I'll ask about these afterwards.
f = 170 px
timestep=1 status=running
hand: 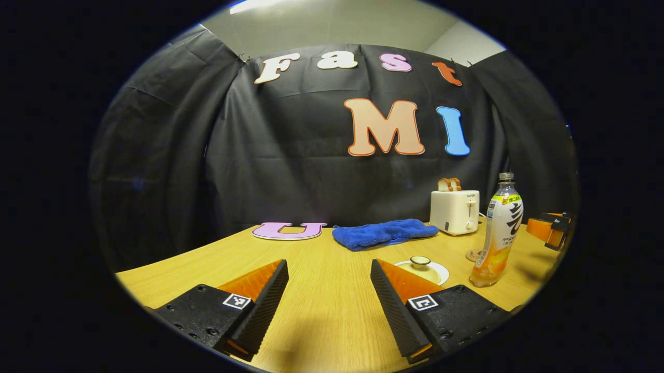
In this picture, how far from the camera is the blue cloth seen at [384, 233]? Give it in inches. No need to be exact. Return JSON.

{"value_in": 18}

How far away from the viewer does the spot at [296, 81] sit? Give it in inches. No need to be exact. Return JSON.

{"value_in": 28}

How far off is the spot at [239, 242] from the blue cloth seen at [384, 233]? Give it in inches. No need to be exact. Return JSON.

{"value_in": 17}

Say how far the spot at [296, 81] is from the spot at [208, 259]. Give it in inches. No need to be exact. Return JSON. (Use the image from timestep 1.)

{"value_in": 39}

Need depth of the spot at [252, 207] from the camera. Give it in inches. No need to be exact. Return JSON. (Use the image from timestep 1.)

{"value_in": 29}

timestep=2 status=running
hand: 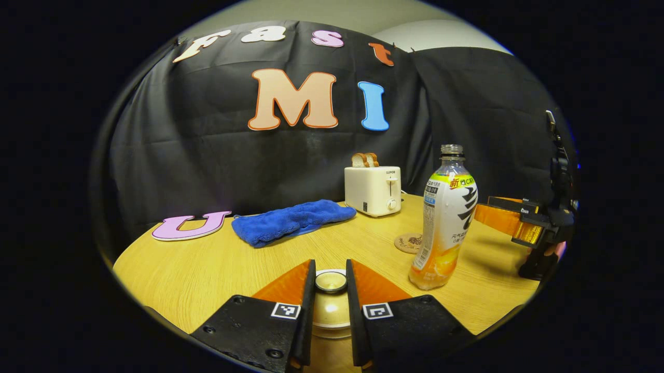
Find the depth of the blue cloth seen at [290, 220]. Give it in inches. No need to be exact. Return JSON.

{"value_in": 16}

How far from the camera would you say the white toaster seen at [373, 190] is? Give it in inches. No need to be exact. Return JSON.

{"value_in": 20}

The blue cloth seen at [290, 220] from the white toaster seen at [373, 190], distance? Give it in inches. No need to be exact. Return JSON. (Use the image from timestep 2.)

{"value_in": 11}

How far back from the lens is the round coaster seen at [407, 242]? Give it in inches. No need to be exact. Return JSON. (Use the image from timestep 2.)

{"value_in": 12}

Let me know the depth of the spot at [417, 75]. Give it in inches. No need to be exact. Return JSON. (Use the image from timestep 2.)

{"value_in": 32}

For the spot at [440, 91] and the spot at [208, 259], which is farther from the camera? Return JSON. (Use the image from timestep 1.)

{"value": "spot at [440, 91]"}

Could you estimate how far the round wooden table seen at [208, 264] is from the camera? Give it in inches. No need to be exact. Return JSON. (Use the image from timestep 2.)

{"value_in": 8}

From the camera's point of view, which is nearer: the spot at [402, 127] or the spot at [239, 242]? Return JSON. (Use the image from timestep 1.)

{"value": "spot at [239, 242]"}

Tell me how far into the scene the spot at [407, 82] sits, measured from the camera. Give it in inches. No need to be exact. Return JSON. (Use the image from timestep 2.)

{"value_in": 32}

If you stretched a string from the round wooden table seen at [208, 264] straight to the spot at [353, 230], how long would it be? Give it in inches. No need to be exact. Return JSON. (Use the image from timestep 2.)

{"value_in": 14}

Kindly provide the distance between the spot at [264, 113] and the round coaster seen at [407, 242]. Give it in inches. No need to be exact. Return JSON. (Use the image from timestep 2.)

{"value_in": 26}

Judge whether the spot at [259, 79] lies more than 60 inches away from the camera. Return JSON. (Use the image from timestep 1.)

{"value": false}

